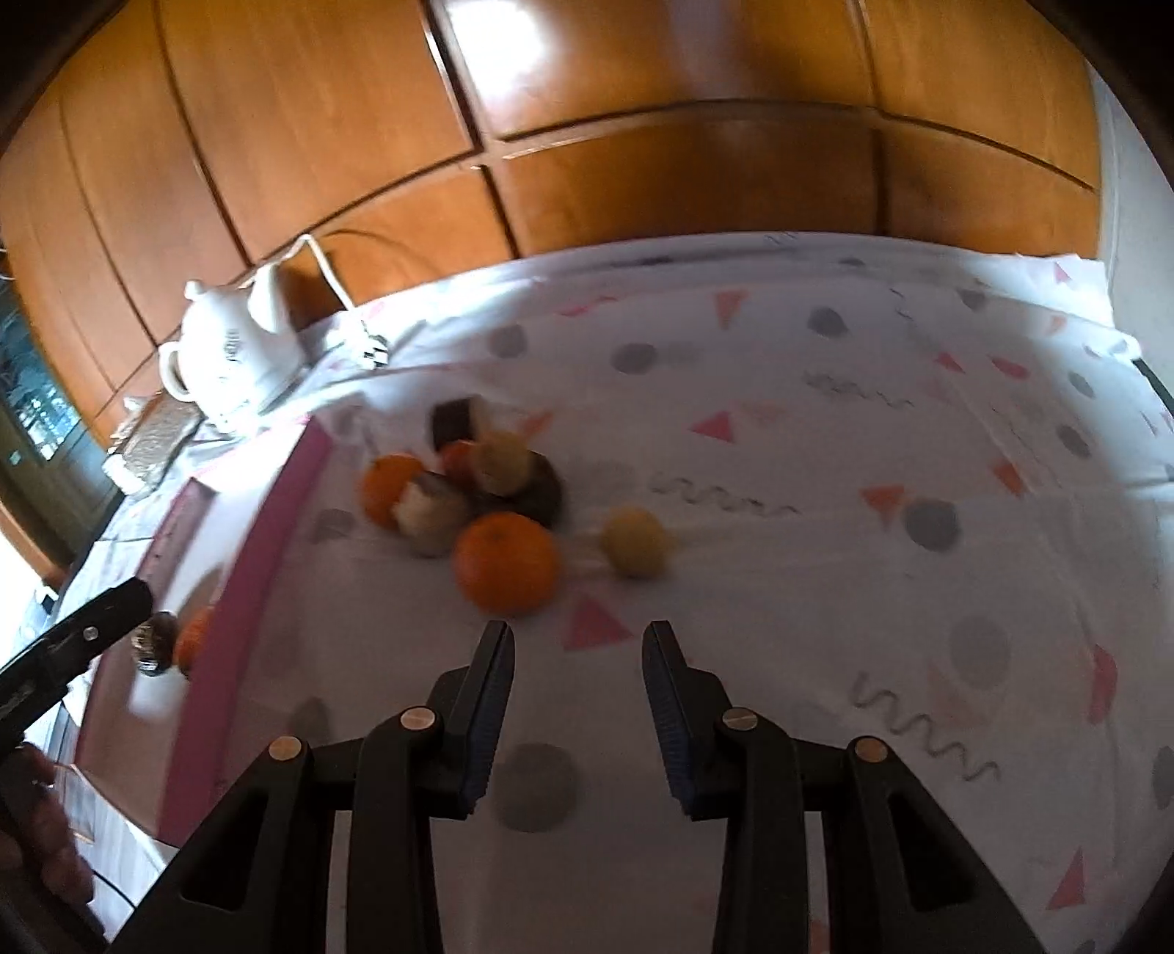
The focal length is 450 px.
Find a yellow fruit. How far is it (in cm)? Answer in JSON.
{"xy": [635, 544], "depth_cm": 16.7}
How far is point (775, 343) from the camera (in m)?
0.262
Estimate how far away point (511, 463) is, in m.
0.182
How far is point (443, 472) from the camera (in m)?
0.216
